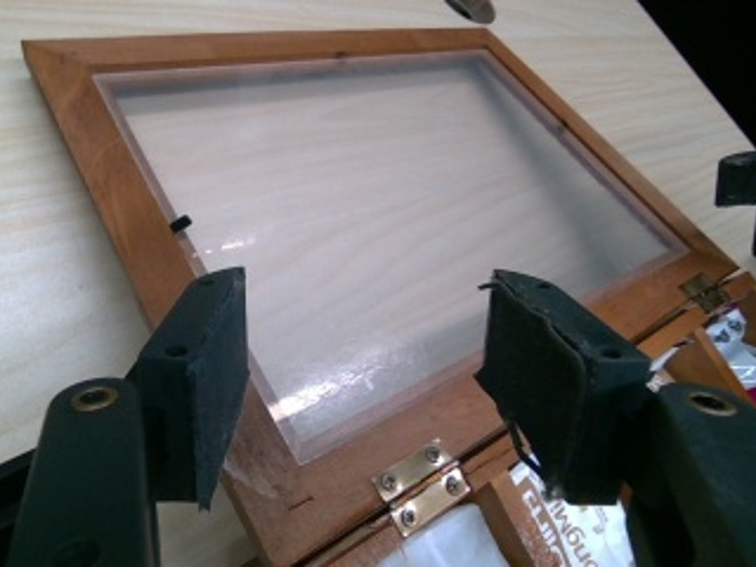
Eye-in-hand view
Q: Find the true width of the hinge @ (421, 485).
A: 1.6cm
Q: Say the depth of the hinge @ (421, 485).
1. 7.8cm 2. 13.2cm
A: 2.
